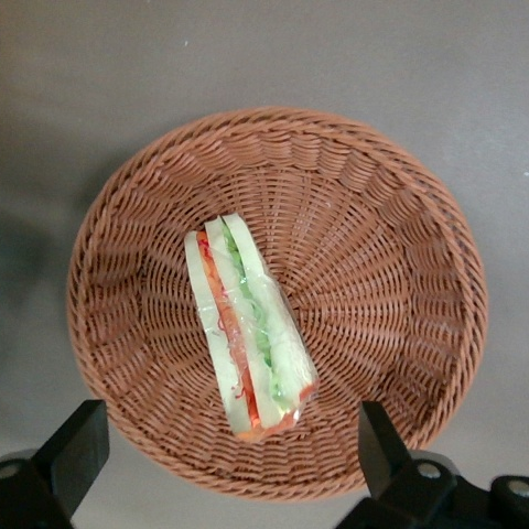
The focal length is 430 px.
the basket near (387, 219) broader than 10 cm
Yes.
